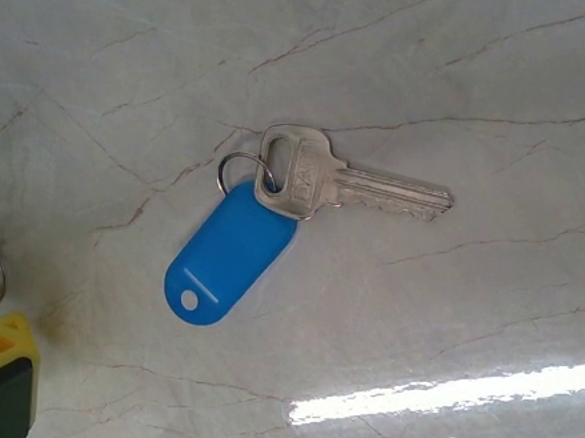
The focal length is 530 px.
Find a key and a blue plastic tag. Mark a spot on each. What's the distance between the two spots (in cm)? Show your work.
Key: pixel (319, 180), depth ≈ 13.7 cm
Blue plastic tag: pixel (244, 236), depth ≈ 14.5 cm
Gap across the image ≈ 2.5 cm
Depth gap = 14.5 - 13.7 = 0.8 cm
Straight-line distance = sqrt(gap across the image^2 + depth gap^2) = sqrt(2.5^2 + 0.8^2) = 2.6 cm
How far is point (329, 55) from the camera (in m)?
0.129
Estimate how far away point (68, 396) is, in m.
0.206
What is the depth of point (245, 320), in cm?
16.2
